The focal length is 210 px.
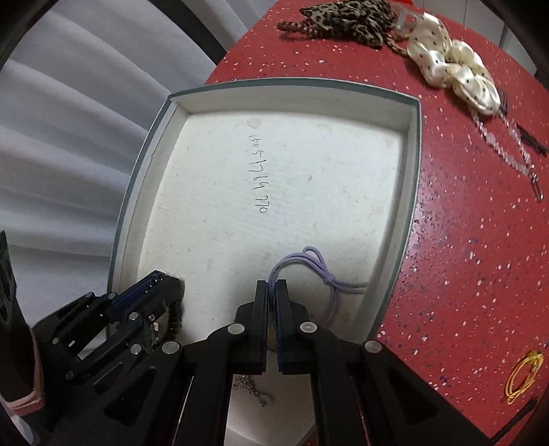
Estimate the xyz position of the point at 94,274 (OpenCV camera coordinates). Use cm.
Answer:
(-39.8, 9.3, 35.6)

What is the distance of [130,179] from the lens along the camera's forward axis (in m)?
0.159

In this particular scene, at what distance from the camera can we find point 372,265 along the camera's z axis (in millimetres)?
111

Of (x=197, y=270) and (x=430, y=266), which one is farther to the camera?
(x=197, y=270)

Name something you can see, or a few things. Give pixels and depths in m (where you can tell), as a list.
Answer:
- red table (463, 257)
- shallow white box (295, 92): 0.118 m
- yellow elastic (525, 374)
- clear bead chain (508, 151)
- cream dotted scrunchie (456, 65)
- small chain (249, 384)

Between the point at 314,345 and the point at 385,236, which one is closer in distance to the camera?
the point at 314,345

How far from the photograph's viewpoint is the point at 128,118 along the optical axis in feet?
0.842

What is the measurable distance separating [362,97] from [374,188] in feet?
0.188

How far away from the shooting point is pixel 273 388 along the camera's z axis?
121 millimetres

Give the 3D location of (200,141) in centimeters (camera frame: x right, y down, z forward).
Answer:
(-6.1, -8.3, 17.1)

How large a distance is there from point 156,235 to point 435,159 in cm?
23.5

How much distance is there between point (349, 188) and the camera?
0.120 metres

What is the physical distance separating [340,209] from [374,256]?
0.035 m

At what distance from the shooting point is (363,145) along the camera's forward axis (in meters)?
0.119

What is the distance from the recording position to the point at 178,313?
15.7cm

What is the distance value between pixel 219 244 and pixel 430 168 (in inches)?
6.12

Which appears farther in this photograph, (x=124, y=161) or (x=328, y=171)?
(x=124, y=161)

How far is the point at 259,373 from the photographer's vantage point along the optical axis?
0.212ft
